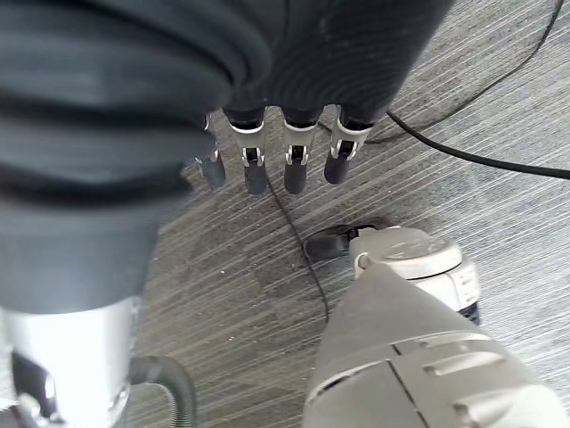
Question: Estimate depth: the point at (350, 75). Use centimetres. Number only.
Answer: 7.7

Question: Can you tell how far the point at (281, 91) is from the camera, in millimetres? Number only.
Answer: 81

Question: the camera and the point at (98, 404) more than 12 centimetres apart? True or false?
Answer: False

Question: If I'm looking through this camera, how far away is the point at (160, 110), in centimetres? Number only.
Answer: 5.0

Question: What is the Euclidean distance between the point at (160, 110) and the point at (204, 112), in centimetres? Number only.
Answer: 1.3

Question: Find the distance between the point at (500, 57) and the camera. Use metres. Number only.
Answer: 0.495

